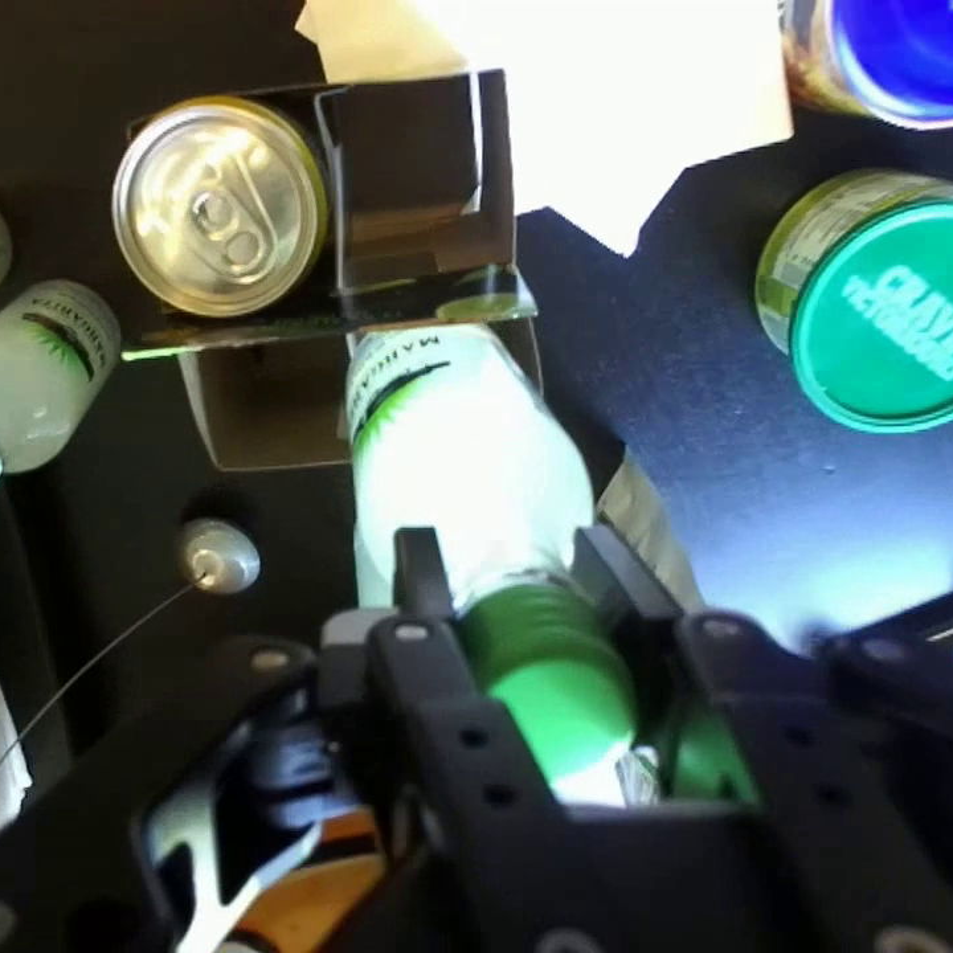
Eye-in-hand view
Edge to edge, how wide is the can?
2.2 inches

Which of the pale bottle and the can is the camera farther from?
The can

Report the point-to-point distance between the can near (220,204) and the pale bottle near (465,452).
4.4 inches

